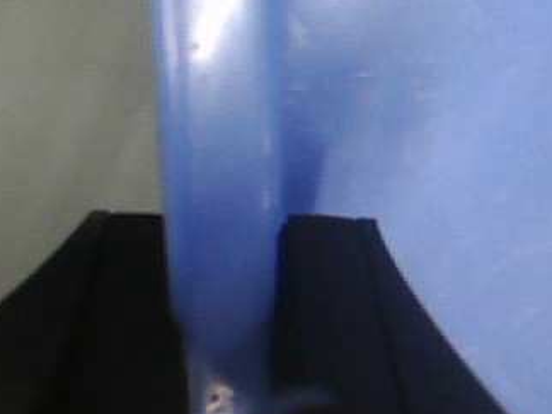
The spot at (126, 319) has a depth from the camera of 9 cm.
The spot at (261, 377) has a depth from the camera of 10 cm.
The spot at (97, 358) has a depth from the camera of 8 cm.
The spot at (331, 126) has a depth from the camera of 14 cm.
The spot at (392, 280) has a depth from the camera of 10 cm.
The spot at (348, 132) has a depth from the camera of 14 cm.
